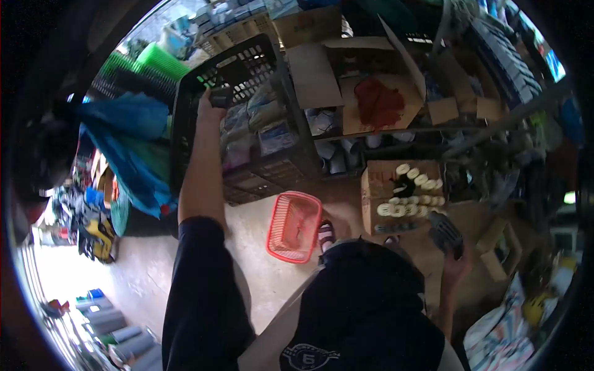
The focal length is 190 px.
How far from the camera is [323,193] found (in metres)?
1.463

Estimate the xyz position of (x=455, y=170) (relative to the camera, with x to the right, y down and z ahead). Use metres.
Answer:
(1.068, -0.127, 0.981)

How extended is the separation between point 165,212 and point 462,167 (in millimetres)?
1553

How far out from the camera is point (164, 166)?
0.385m

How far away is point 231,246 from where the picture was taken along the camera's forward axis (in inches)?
57.81

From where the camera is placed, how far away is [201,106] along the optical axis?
1.263 feet

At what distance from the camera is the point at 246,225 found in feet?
4.894

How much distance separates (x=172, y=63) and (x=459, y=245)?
5.991 feet

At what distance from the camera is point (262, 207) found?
1508 mm

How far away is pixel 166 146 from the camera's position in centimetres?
39.1

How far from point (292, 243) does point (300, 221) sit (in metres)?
0.181

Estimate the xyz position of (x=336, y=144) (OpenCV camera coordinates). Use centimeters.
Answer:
(19.1, -23.9, 99.3)

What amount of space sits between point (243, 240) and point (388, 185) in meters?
1.179

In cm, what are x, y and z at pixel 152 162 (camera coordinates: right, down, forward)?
(-35.1, -6.4, 34.5)

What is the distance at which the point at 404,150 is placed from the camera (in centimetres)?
101.9

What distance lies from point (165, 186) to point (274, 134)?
354mm

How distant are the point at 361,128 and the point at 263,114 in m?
0.325

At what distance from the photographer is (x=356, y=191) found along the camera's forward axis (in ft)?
4.822
